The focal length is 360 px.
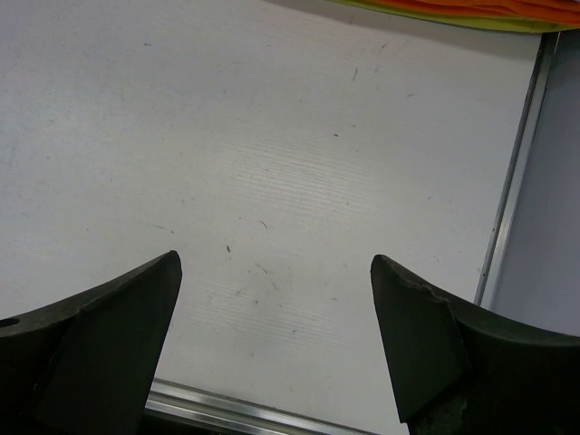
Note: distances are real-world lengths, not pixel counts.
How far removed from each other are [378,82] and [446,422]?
0.362m

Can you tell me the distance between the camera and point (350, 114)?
38.0cm

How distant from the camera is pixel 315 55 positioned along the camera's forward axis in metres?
0.379

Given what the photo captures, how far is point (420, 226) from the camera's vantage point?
0.381 metres

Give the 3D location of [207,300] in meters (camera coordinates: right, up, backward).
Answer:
(-0.088, -0.082, -0.376)

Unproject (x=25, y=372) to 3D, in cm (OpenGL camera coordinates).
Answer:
(-4.6, -2.6, -6.1)

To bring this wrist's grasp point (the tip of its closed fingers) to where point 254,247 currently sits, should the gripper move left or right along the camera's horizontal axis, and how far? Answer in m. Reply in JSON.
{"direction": "left", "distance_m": 0.032}

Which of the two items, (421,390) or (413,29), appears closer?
(421,390)

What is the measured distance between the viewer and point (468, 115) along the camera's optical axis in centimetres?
38.2

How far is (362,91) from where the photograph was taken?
38.0 centimetres

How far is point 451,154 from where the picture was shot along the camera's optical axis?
15.02 inches

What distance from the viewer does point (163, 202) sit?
0.375 m

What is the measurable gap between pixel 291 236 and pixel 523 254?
0.254 meters

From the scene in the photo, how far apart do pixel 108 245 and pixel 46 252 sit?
0.066 meters

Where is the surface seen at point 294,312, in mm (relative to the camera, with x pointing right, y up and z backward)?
(4, -95, -377)

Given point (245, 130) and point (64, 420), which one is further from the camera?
point (245, 130)

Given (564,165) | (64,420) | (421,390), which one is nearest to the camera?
(64,420)

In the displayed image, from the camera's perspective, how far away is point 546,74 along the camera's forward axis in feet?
1.277

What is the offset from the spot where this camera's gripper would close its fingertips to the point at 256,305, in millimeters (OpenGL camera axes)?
(-29, -71, -227)

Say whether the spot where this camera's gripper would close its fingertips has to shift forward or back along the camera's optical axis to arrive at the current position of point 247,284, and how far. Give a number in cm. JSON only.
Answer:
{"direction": "forward", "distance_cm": 22.7}

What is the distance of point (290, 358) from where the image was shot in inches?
14.85

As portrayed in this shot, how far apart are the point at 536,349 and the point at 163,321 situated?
11.5 cm

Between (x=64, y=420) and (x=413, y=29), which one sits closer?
(x=64, y=420)

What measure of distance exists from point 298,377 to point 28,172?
1.181ft

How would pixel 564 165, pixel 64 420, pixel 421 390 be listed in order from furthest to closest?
1. pixel 564 165
2. pixel 421 390
3. pixel 64 420

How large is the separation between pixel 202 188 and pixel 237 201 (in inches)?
1.58

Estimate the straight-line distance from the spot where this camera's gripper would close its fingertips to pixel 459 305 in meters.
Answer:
0.076
